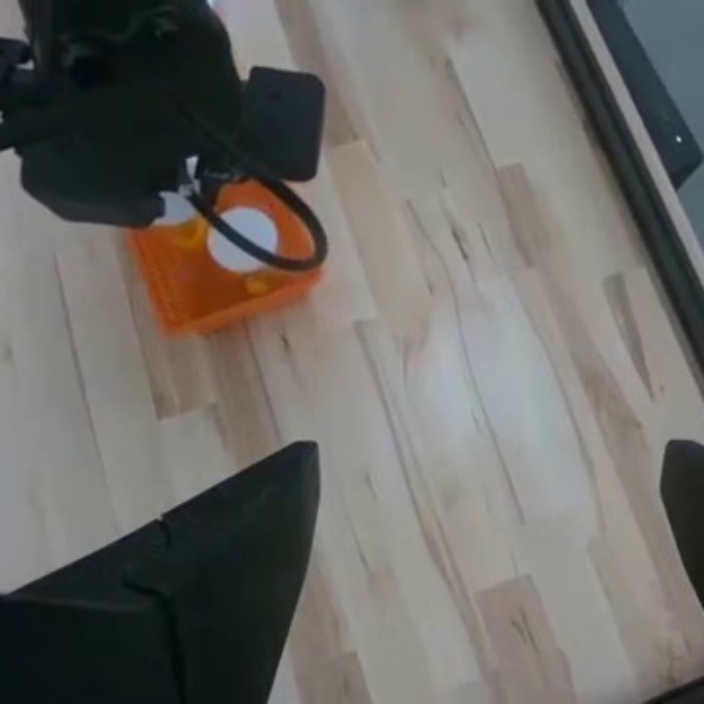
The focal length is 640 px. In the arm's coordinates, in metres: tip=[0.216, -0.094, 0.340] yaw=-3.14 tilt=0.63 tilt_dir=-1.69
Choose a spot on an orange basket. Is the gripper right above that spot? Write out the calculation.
Orange basket: pixel (206, 296)
Going straight down, the gripper lands at: (400, 514)
Error right in the image ≈ -0.148 m
Error up in the image ≈ 0.156 m
Image right, in the arm's axes = (cos(yaw), sin(yaw)) = (cos(-3.14), sin(-3.14)) = (-1.000, -0.002)
Image up, in the arm's axes = (-sin(yaw), cos(yaw)) = (0.002, -1.000)
Move = error right × image right + error up × image up = -0.148 × (-1.000, -0.002) + 0.156 × (0.002, -1.000) = (0.148, -0.156) m
Target = tip + move = (0.216, -0.094) + (0.148, -0.156) = (0.364, -0.250) m
Length of the move = √(0.148² + (-0.156)²) = 0.215 m
Lined up (within 0.02 m)? 0.215 ≥ 0.02, so no
